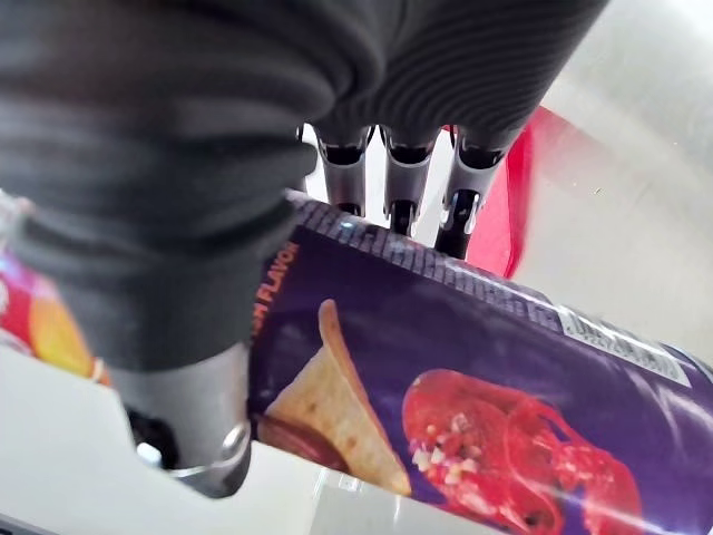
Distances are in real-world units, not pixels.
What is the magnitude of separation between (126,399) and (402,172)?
0.356ft

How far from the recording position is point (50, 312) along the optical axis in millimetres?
81

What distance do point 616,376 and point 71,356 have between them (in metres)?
0.146

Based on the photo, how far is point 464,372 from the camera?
0.288ft

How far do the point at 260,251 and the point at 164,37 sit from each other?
3.1 cm

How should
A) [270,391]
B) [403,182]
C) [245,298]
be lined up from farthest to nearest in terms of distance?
1. [403,182]
2. [270,391]
3. [245,298]

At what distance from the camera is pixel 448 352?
0.089 m

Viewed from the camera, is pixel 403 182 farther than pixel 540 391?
Yes

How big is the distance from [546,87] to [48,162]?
0.295ft

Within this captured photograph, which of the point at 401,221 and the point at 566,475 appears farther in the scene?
the point at 401,221

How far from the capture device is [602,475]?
85 millimetres

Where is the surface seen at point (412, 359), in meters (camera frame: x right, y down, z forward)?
(0.017, 0.020, 0.087)

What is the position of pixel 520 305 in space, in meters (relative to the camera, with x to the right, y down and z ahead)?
(0.054, 0.008, 0.105)

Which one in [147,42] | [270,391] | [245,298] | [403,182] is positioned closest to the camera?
[147,42]

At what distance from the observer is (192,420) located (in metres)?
0.065

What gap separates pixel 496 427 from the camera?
0.280ft

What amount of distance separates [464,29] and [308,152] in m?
0.032

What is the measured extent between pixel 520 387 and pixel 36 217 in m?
0.105

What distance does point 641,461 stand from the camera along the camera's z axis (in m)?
0.086

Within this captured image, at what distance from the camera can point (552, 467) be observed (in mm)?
84

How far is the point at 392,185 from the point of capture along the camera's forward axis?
136mm

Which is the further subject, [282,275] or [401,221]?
[401,221]

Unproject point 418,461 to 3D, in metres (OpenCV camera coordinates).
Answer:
(0.018, 0.045, 0.083)
